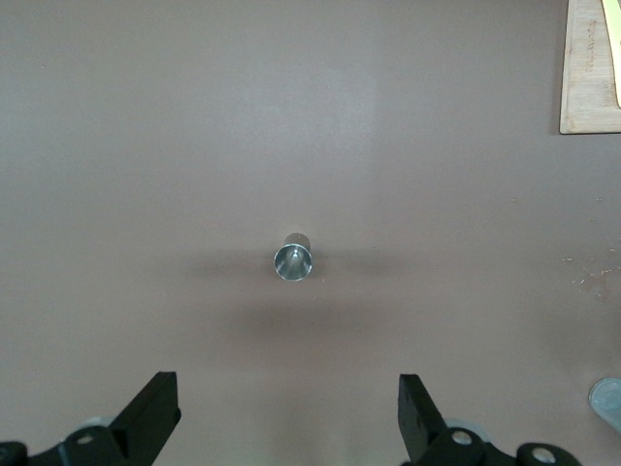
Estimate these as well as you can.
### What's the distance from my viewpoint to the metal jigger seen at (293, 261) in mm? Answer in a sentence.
The depth of the metal jigger seen at (293, 261) is 484 mm.

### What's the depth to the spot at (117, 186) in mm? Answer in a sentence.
The spot at (117, 186) appears at a camera distance of 565 mm.

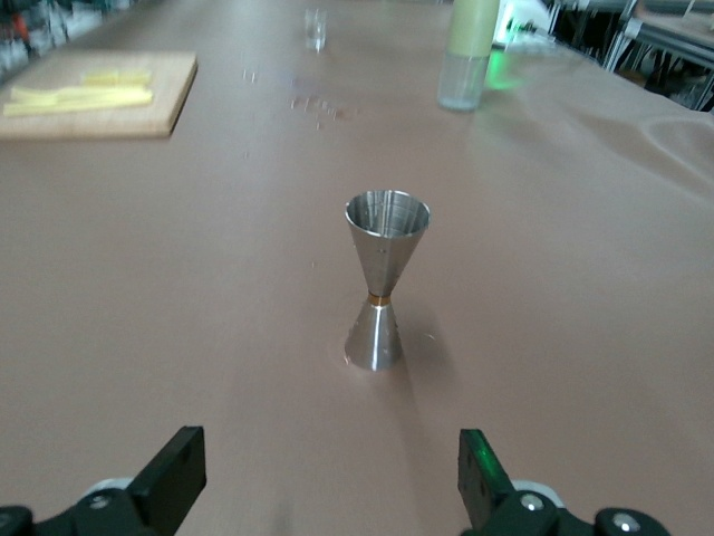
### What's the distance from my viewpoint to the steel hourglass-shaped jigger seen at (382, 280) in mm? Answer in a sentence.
The depth of the steel hourglass-shaped jigger seen at (382, 280) is 252 mm.

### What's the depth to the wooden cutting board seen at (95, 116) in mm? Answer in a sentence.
The wooden cutting board seen at (95, 116) appears at a camera distance of 558 mm.

